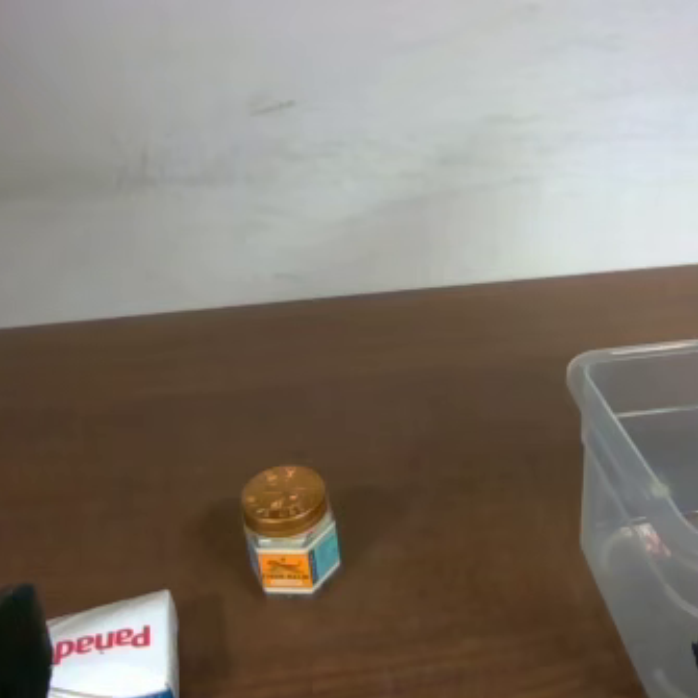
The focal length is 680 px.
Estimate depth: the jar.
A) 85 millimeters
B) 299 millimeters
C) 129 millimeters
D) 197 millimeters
B
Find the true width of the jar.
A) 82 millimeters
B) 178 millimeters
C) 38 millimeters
C
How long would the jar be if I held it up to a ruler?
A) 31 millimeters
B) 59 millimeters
B
